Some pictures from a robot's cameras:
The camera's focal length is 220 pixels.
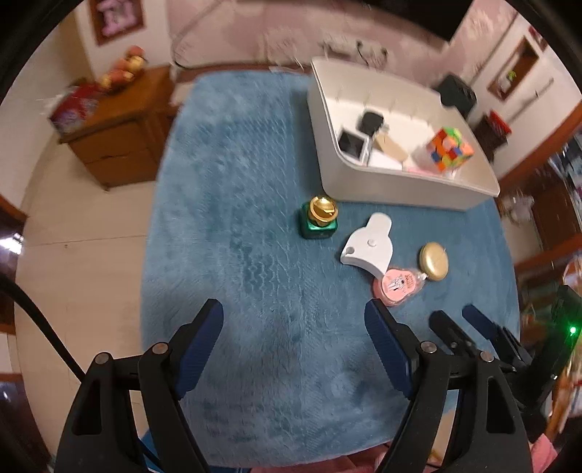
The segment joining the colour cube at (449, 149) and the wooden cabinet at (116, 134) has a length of 1.008 m.
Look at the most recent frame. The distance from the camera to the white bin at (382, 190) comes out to 0.244 m.
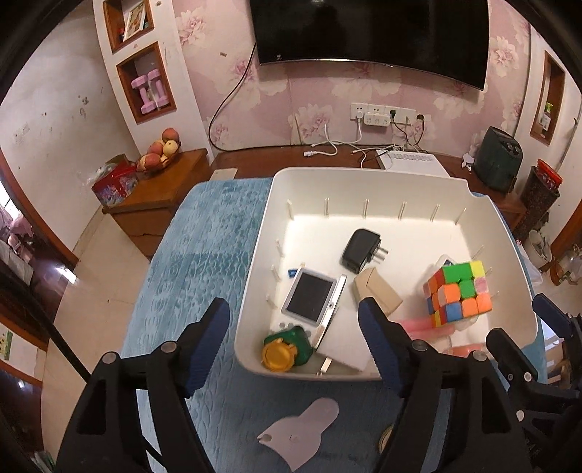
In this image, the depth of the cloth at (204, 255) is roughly 0.315 m.
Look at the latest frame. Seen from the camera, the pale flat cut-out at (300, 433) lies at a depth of 0.150 m.
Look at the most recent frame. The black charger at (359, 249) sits 0.269 m from the camera.
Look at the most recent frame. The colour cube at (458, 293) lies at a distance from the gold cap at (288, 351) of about 0.164 m.
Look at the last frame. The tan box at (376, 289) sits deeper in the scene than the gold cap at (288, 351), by 0.056 m.
